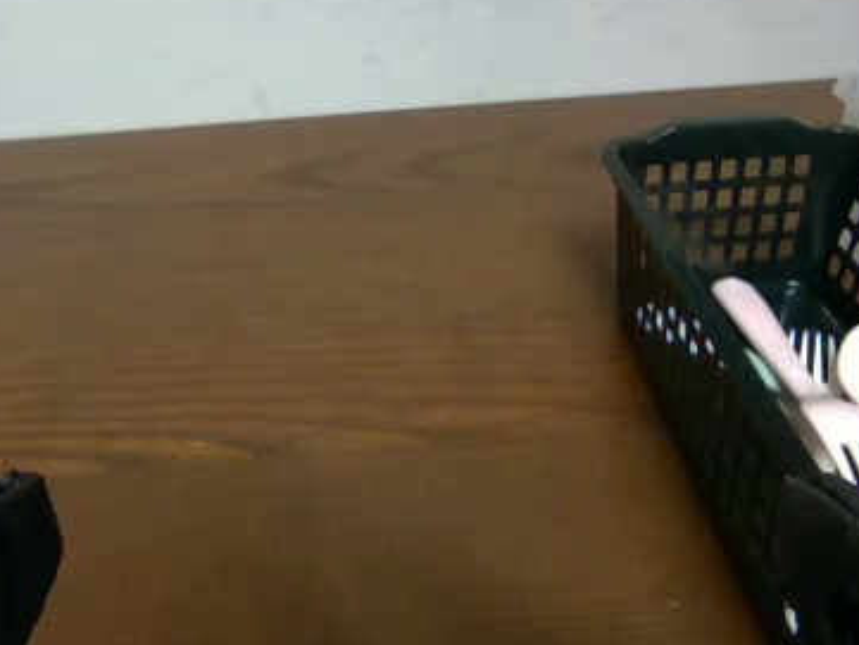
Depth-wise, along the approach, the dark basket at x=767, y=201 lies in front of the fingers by 28.0 cm.
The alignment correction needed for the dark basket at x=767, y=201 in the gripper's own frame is 17.8 cm to the right and 7.7 cm down.
